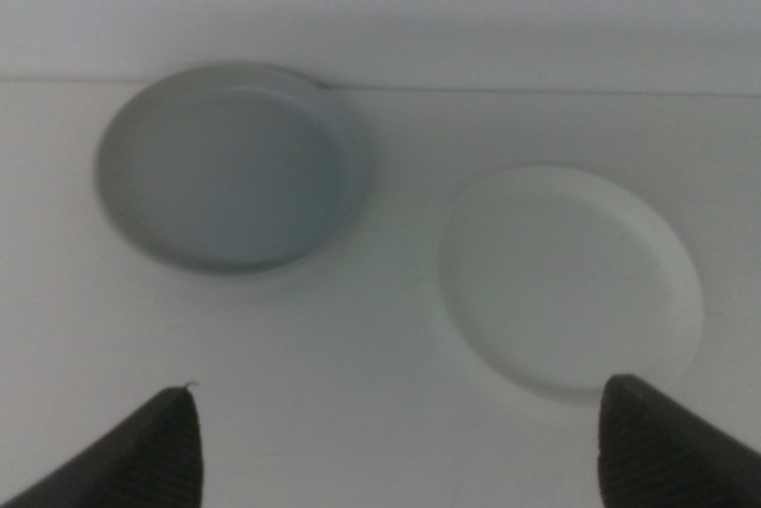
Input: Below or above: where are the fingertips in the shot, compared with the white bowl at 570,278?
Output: below
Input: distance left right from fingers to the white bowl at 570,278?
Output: 13.3 centimetres right
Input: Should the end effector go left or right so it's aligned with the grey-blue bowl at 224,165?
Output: left
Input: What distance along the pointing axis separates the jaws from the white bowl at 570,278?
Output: approx. 32.7 centimetres
